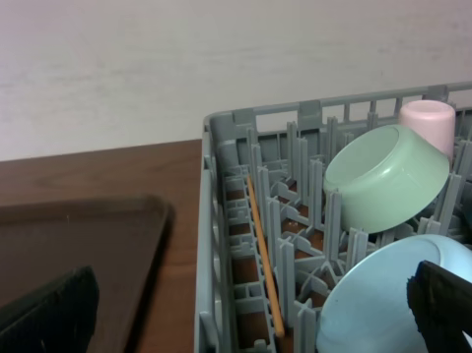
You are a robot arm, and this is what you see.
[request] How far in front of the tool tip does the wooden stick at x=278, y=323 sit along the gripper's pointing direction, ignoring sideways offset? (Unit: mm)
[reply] Approximately 109 mm.
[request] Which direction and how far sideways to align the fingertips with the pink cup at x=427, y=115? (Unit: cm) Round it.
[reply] Something like 20 cm to the right.
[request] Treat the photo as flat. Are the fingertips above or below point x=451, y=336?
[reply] The fingertips appear above point x=451, y=336 in the photo.
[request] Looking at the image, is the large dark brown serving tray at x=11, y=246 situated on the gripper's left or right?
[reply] Left, that's it.
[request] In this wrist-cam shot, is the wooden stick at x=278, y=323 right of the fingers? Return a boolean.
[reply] true
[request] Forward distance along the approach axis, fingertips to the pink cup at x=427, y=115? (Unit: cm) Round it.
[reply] Still 28 cm.
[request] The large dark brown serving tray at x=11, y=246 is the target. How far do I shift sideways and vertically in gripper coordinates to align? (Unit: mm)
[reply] Go 307 mm to the left and 182 mm down.
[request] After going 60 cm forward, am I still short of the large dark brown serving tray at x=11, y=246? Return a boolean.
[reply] false
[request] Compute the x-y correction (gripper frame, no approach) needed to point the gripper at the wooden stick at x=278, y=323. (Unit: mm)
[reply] To center the wooden stick at x=278, y=323 on the tool axis, the gripper moves 23 mm to the right and 141 mm down.
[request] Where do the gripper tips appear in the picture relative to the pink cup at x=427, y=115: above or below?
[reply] The gripper tips appear below the pink cup at x=427, y=115 in the picture.
